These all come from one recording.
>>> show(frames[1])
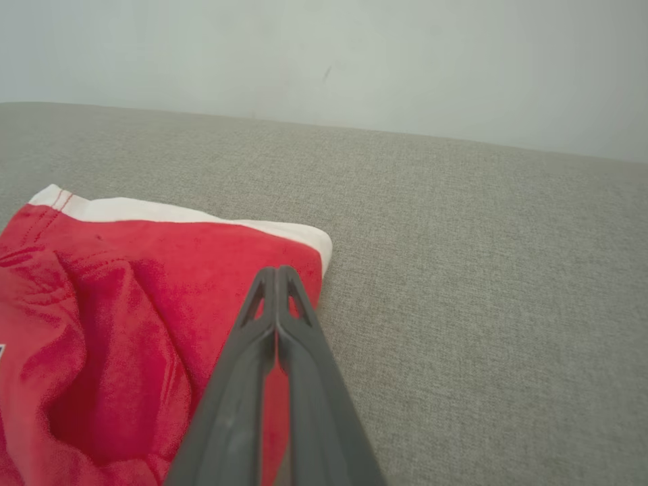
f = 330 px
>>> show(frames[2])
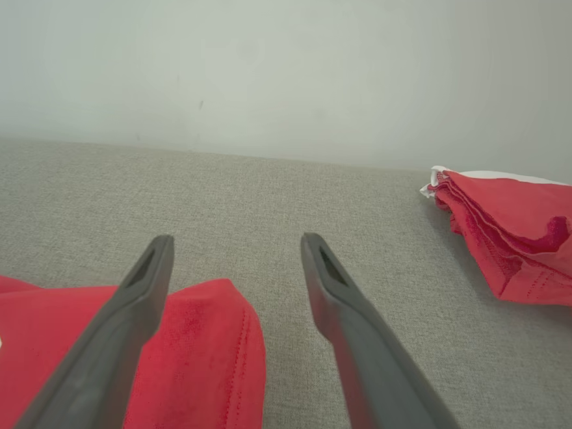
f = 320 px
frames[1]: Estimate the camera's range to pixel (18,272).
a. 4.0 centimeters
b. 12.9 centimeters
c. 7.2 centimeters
b

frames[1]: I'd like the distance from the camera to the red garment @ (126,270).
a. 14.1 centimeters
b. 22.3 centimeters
a

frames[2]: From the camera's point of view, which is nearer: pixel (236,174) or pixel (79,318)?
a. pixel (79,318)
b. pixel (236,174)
a

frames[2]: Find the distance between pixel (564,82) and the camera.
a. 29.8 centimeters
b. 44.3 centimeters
b

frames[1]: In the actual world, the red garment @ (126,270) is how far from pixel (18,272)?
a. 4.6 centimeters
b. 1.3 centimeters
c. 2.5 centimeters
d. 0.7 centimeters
a

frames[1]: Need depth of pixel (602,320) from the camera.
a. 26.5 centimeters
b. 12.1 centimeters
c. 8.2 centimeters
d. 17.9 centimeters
d

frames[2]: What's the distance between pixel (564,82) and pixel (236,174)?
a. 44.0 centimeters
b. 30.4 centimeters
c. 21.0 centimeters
a

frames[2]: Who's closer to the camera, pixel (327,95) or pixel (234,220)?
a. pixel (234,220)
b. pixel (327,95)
a

